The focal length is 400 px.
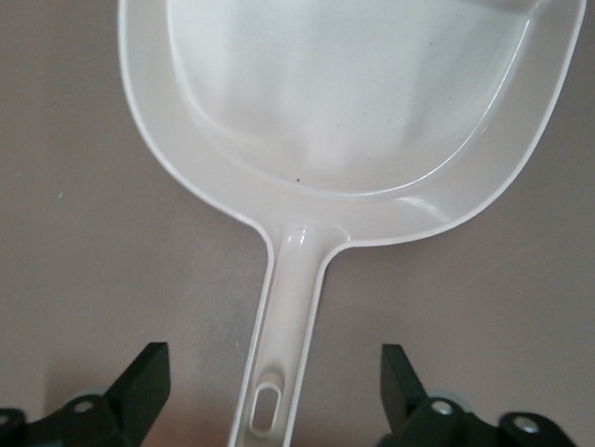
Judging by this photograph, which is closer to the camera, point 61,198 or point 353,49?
point 353,49

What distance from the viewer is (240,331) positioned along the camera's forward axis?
28.3 cm

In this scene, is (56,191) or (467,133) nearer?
(467,133)

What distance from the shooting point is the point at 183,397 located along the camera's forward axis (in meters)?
0.30

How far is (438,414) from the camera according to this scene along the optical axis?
104mm

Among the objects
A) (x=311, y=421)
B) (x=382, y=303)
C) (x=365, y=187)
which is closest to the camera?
(x=365, y=187)

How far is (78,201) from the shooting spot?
26.5 cm

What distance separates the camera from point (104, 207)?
0.27 meters

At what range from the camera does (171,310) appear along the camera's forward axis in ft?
0.92

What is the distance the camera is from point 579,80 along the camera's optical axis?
233 millimetres

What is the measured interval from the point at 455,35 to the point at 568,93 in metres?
0.08

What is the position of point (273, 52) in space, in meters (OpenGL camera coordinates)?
(-0.014, 0.101, -0.233)

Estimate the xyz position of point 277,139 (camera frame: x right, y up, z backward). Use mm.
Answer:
(-13, 52, -246)

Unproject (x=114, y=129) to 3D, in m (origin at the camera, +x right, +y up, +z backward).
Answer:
(-0.117, 0.060, -0.252)

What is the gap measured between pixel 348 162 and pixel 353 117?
27 millimetres

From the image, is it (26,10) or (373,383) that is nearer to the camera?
(26,10)

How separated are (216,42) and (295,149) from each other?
7.8cm

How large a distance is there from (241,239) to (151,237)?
6.2 cm

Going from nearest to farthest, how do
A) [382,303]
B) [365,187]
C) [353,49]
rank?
[353,49], [365,187], [382,303]

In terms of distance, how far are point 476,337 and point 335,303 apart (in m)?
0.10

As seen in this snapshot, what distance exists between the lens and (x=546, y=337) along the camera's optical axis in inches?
10.79

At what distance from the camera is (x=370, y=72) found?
234 millimetres

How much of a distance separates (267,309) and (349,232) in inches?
2.98
